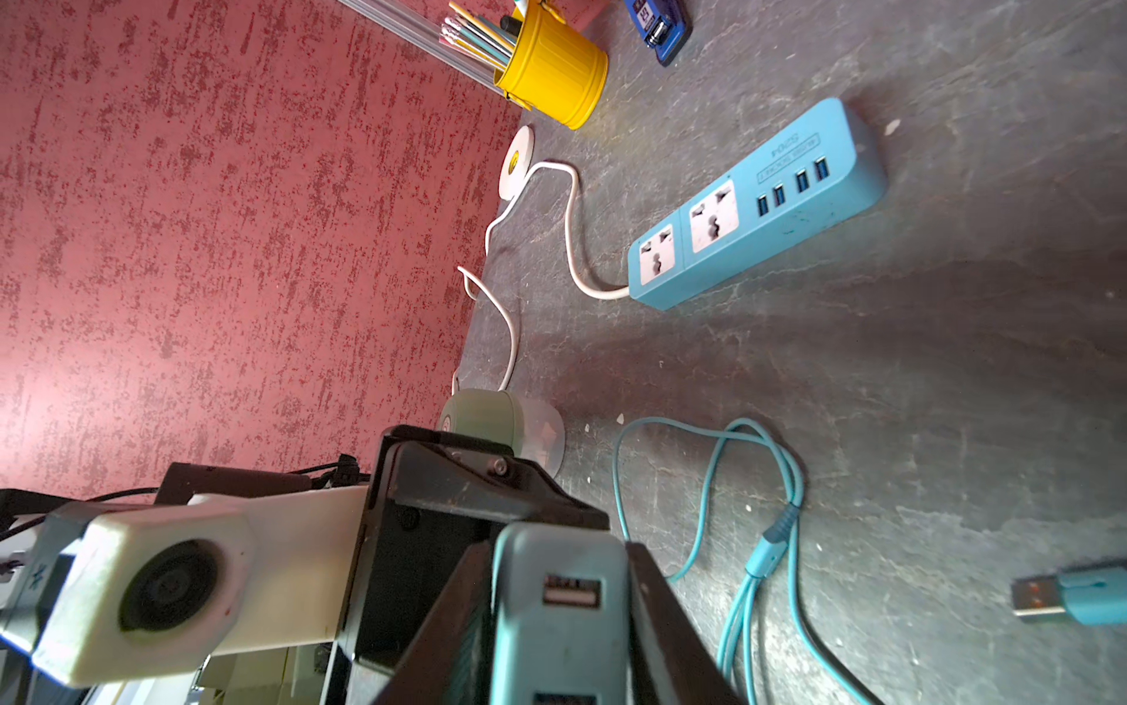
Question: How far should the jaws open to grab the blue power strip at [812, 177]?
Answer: It's about 57 millimeters across.

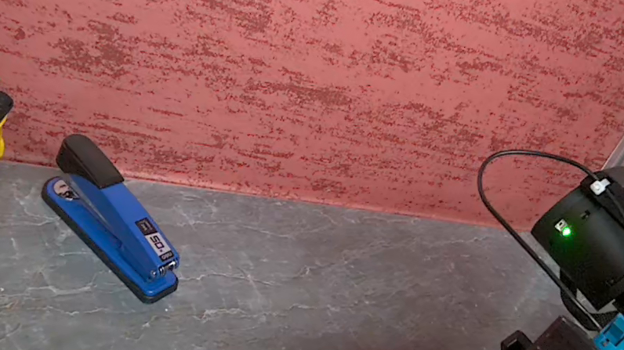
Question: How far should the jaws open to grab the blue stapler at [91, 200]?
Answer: It's about 57 millimeters across.

